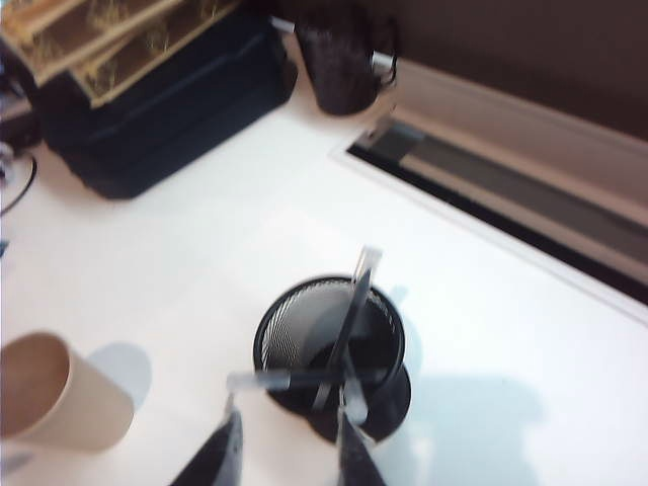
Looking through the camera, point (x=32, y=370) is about 34.1 cm away.
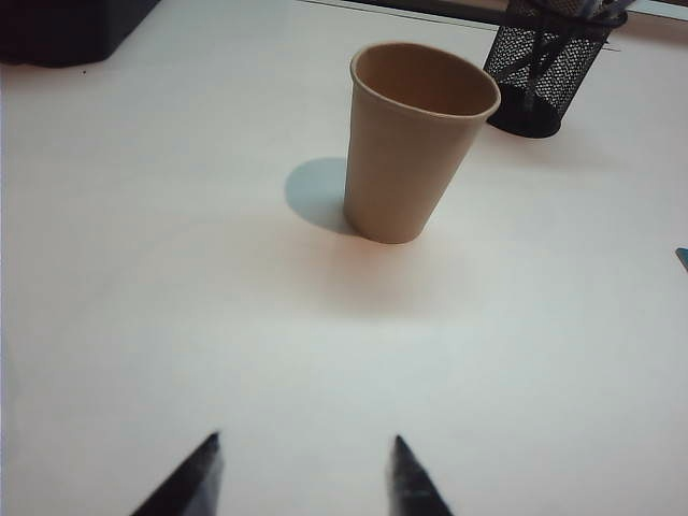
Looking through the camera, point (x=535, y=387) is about 24.3 cm away.
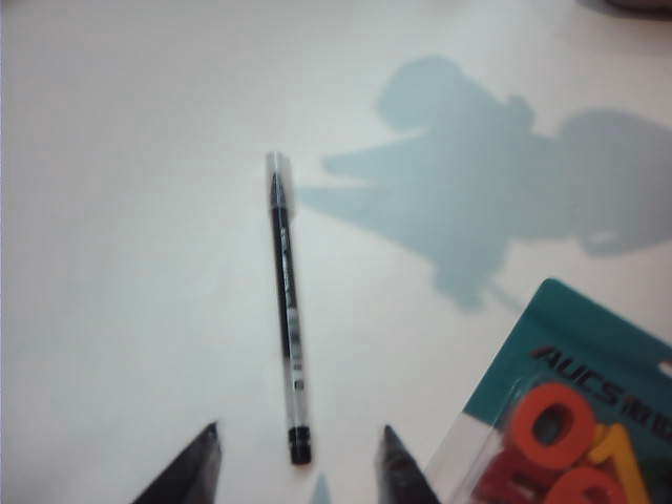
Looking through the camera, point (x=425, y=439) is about 17.1 cm away.
